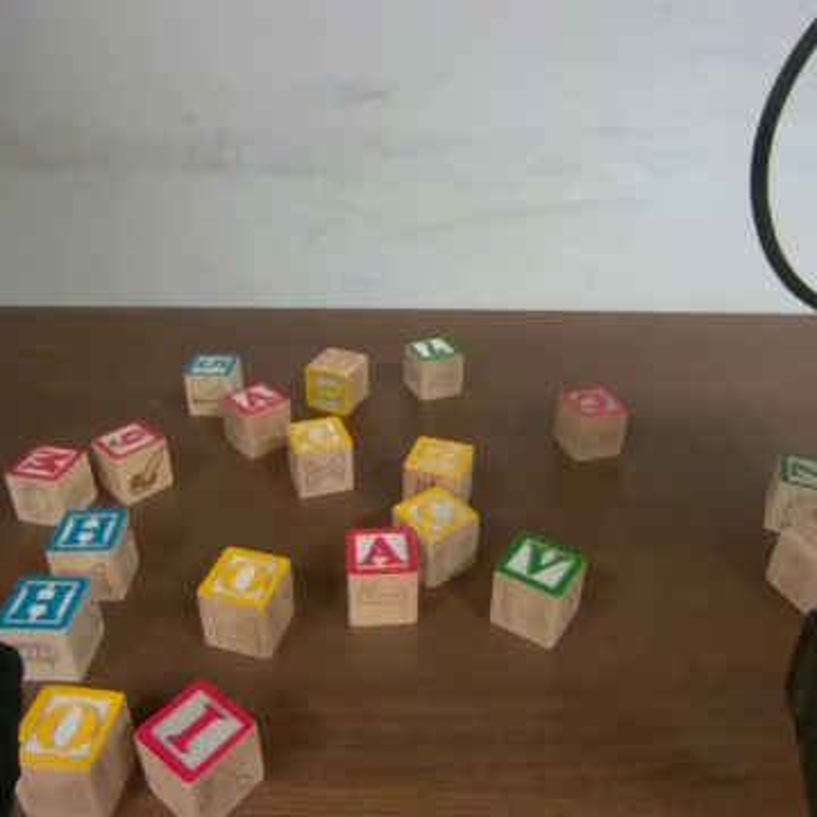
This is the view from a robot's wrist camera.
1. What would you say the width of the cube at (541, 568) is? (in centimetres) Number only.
3.9
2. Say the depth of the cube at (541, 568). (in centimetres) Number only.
30.9
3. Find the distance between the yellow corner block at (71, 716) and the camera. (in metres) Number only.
0.248
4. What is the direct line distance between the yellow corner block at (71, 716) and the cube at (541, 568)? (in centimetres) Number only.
18.6
